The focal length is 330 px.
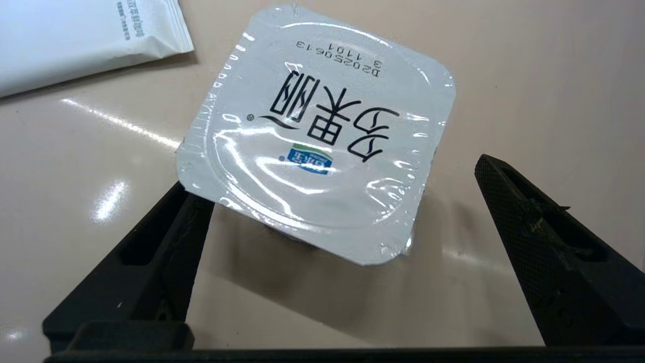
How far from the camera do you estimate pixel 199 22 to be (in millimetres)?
167

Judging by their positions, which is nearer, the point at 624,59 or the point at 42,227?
the point at 42,227

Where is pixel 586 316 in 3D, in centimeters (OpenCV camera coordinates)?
(5.9, 3.0, 7.2)

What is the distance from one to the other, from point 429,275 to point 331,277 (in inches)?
1.58

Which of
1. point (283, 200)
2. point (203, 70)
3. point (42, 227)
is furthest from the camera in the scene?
point (203, 70)

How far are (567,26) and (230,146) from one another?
20.7 cm

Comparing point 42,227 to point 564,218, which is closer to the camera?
point 564,218

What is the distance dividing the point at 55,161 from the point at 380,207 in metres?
0.142

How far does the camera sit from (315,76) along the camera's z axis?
0.090m

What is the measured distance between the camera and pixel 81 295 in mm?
67

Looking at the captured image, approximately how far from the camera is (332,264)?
0.436 feet

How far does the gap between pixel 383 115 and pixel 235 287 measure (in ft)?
0.286

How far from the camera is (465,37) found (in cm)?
17.7

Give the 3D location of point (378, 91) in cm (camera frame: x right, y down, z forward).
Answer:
(1.5, -2.5, 9.0)

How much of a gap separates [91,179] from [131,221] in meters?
0.026

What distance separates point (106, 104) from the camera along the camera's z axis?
149 mm

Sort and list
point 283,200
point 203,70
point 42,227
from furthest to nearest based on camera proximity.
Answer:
point 203,70, point 42,227, point 283,200

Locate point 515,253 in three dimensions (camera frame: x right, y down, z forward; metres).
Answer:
(0.060, 0.022, 0.101)

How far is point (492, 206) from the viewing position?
116 mm

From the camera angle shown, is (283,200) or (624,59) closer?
(283,200)

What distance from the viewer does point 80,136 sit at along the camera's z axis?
0.470 ft

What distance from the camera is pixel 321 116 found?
8.6 centimetres
